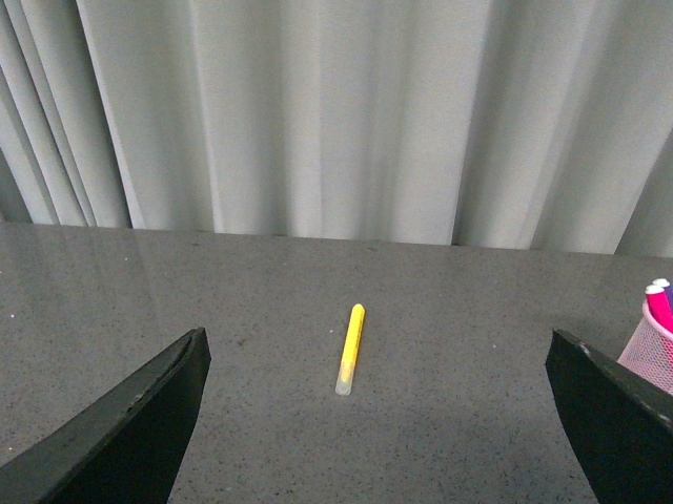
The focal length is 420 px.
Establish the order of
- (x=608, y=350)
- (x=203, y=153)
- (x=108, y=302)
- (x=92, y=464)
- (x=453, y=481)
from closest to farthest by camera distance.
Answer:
(x=92, y=464) < (x=453, y=481) < (x=608, y=350) < (x=108, y=302) < (x=203, y=153)

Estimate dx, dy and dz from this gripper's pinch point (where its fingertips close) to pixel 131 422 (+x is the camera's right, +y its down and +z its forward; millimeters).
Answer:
(-43, 6, -33)

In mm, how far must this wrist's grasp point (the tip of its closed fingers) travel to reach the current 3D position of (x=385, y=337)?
396

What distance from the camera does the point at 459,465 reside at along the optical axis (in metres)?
0.35

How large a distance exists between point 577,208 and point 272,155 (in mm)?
487

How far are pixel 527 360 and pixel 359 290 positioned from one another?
0.22 m

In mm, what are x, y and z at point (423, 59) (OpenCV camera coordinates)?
(111, -255, 533)

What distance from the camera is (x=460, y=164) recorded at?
601 mm

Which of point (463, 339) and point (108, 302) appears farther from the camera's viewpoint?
point (108, 302)

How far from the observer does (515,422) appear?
0.40 m

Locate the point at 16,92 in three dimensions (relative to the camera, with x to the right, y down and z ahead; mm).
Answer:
(-437, -226, 568)

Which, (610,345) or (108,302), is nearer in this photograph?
(610,345)

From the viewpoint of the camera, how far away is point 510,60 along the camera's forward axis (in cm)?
55.2

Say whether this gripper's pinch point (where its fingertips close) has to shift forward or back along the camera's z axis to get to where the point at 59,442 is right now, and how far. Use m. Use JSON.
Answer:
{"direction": "back", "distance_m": 0.038}

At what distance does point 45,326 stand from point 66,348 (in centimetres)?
5.7

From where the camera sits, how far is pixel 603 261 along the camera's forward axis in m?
0.66

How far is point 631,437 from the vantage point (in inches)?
2.97

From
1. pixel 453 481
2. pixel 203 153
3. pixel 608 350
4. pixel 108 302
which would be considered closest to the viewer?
pixel 453 481

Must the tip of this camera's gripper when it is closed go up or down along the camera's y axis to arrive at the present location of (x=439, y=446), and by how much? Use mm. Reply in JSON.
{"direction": "down", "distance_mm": 146}

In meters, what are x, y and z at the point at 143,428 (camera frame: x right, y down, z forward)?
(-0.033, 0.030, 0.072)

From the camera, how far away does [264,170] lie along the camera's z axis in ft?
2.12

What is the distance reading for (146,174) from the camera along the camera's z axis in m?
0.64

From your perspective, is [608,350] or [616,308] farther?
[616,308]

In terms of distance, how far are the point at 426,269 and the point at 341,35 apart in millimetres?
336

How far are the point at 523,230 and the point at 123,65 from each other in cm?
62.6

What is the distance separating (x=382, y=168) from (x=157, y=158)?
13.52 inches

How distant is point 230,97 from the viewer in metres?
0.57
